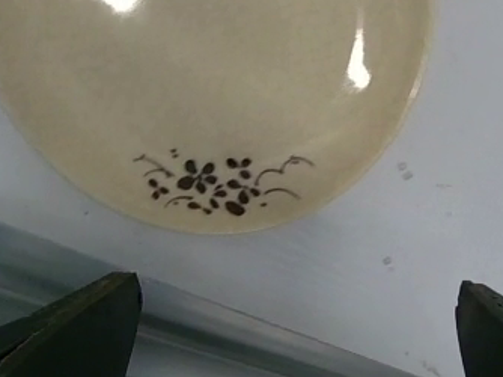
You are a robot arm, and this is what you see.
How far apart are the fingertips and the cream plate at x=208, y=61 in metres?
The cream plate is located 0.100 m from the end effector's fingertips.
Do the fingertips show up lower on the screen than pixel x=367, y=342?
No.
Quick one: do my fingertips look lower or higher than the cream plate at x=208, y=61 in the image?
In the image, the fingertips appear lower than the cream plate at x=208, y=61.
